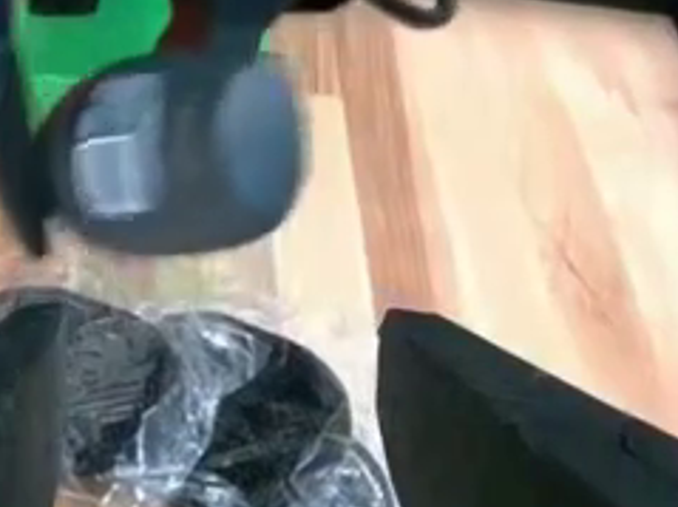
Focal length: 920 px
Q1. Give me the depth of point (185, 318). Report lengths in centimetres. No need to be exact. Leave out the unit.
A1. 38

Q2. am i right that point (276, 295) is further from camera than point (137, 106)
Answer yes or no.
A2. yes

Q3. How far is point (568, 355) from point (478, 94)? Report lengths in centimetres. No need to be exact. Leave out the unit.
A3. 16

Q4. How far does the camera sit from point (478, 94)? Report lengths in centimetres. No need to be exact. Leave out the unit.
A4. 53

Q5. Distance, point (185, 318) to point (137, 106)? Report lengths in centimetres. No need to be exact. Leave out the unit.
A5. 22

Q6. Which one is closer to the lens, point (478, 502) or point (568, 355), in this image?
A6. point (478, 502)

Q7. what depth is point (202, 86) at
Report lengths in centimetres. No need to be exact. Leave out the unit.
A7. 16

Q8. I need the actual distance from point (478, 502) to point (276, 295), not the on-screen one. Report lengths in centimetres. No need to be exact. Leave out the unit.
A8. 33

